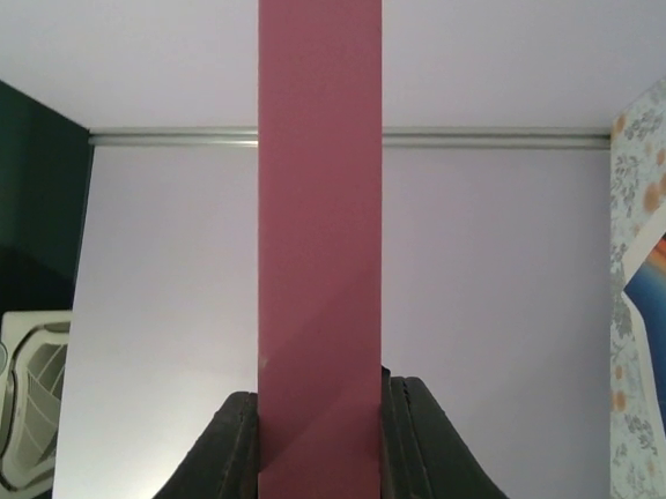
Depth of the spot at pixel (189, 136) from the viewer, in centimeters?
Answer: 94.7 cm.
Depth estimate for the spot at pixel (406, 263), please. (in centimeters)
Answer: 87.2 cm.
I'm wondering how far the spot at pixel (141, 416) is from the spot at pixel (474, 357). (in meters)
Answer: 0.607 m.
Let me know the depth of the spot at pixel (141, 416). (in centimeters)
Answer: 90.1 cm.
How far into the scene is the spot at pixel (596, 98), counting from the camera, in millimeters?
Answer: 730 mm.
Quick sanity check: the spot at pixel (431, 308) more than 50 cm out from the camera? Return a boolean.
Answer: True
